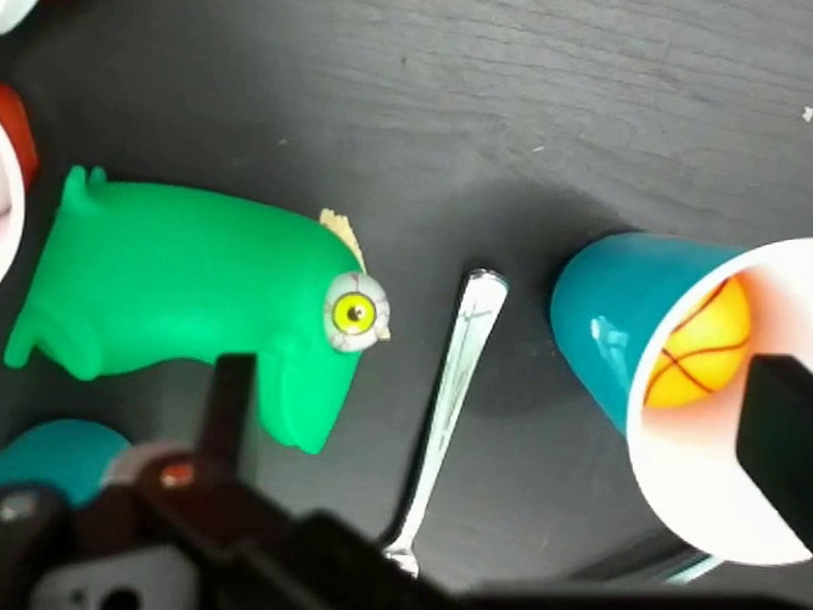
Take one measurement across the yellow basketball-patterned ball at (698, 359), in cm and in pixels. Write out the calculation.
Actual size ≈ 5.1 cm
Opposite edges: (671, 407), (744, 284)
Apparent size = √((744 − 671)² + (407 − 284)²) = 143 px
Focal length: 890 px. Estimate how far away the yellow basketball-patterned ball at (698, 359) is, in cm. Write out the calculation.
Depth = focal length × actual size / apparent size = 890 × 5.1 / 143 = 31.7 cm
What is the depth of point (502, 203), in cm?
35.7
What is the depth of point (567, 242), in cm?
36.3
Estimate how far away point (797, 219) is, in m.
0.372
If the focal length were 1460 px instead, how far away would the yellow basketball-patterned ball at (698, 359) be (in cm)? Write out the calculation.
Depth = focal length × actual size / apparent size = 1460 × 5.1 / 143 = 52.1 cm
